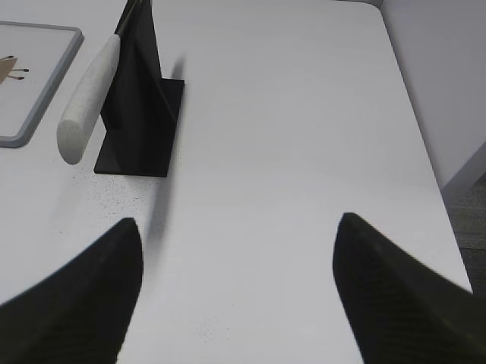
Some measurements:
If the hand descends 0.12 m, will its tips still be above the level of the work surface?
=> yes
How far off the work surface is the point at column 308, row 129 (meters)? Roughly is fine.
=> 0.00 m
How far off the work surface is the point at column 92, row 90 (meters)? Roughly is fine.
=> 0.15 m
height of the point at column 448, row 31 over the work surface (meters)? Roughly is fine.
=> 0.09 m
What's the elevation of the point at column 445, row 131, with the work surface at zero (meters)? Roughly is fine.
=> 0.03 m
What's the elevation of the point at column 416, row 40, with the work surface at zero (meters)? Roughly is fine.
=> 0.04 m
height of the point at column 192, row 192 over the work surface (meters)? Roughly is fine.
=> 0.00 m
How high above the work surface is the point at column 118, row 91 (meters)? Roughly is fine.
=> 0.12 m
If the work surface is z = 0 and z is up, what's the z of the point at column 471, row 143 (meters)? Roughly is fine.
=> 0.06 m
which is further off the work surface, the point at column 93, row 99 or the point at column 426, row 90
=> the point at column 93, row 99
